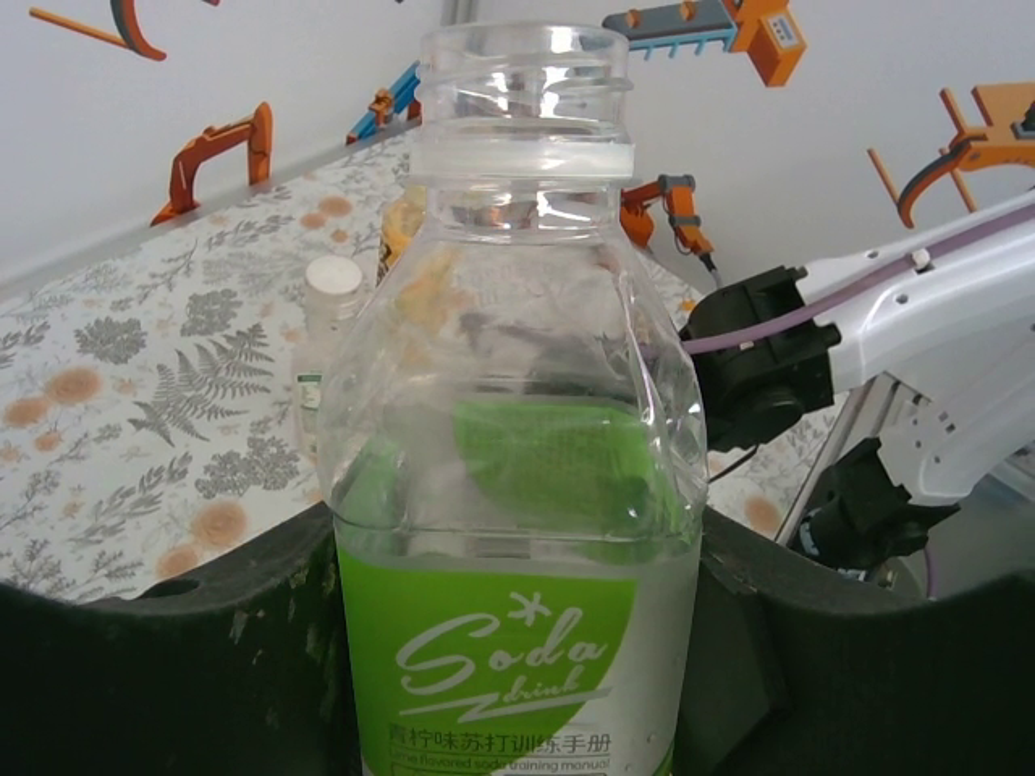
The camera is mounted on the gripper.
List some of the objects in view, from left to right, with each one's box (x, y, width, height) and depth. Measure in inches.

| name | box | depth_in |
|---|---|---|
| clear plastic bottle | [291, 255, 74, 204] | 16.7 |
| clear plastic bottle | [319, 23, 388, 753] | 3.2 |
| clear plastic bottle | [377, 184, 48, 99] | 20.6 |

